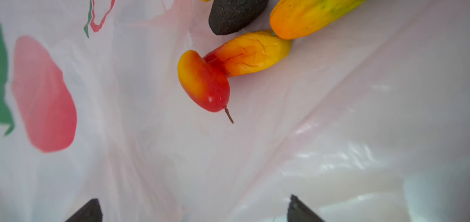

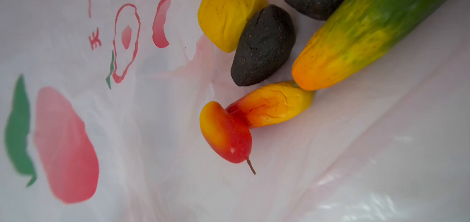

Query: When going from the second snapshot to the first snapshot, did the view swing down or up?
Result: down
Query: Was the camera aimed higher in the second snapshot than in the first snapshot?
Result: yes
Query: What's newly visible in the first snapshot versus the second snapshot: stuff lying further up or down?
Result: down
